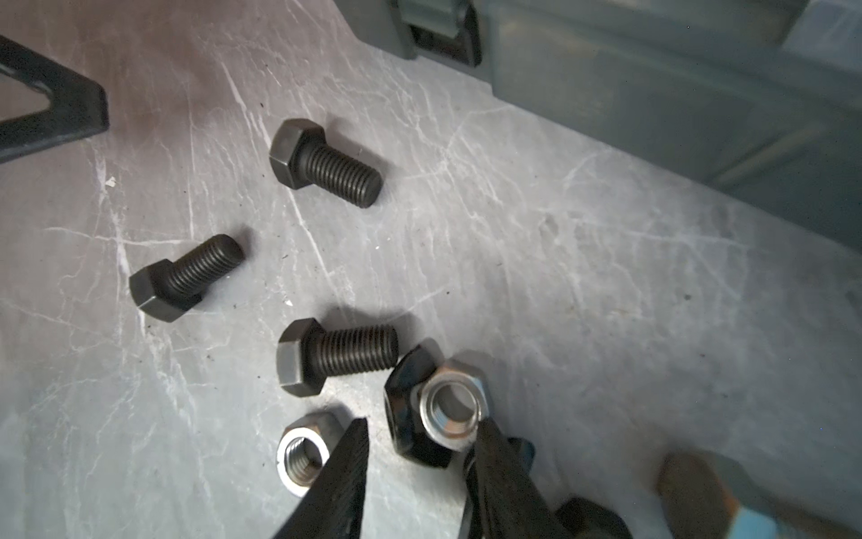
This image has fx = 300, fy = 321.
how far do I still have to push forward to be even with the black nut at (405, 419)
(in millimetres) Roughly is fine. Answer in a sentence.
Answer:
The black nut at (405, 419) lies ahead of the gripper tips, along the gripper axis, by 6 mm.
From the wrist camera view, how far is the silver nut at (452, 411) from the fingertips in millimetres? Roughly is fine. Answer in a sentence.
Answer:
Right now, the silver nut at (452, 411) is 19 mm from the gripper tips.
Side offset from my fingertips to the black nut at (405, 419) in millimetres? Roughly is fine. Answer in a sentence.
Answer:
Compared with the fingertips, the black nut at (405, 419) sits off to the side by 4 mm left.
